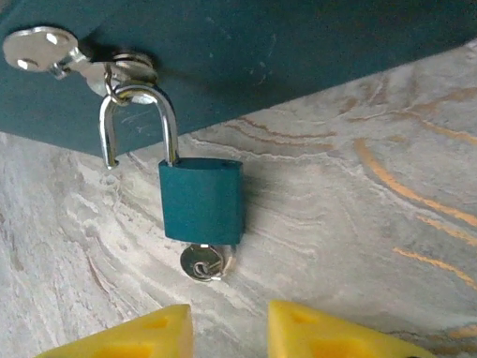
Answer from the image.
To tow the hasp at (116, 67) over to the key at (204, 262), which way should the robot drag it, right or left?
A) left
B) right
Answer: B
Were the photo reflected across its vertical midline, where would the hasp at (116, 67) end up, right or left?
A) left
B) right
Answer: B
